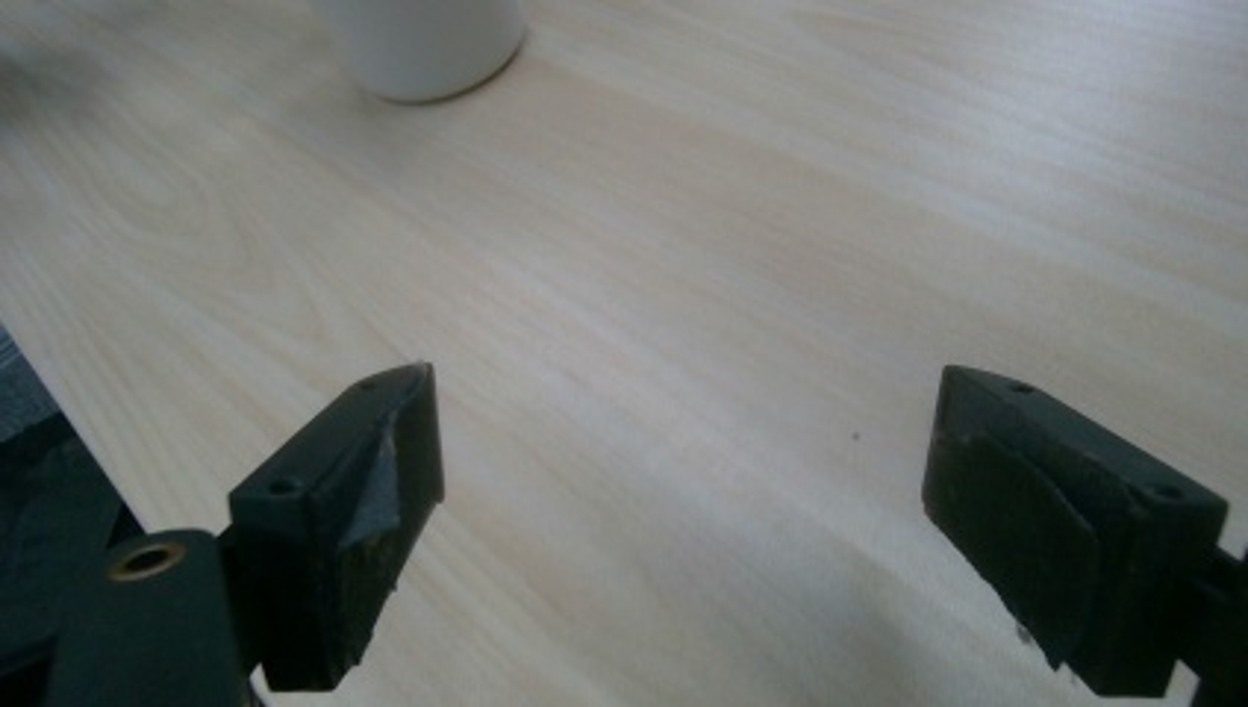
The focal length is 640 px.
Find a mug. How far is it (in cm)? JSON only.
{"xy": [422, 48], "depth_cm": 22.2}
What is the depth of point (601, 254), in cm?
18.6
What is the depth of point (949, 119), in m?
0.19
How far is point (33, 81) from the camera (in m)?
0.30
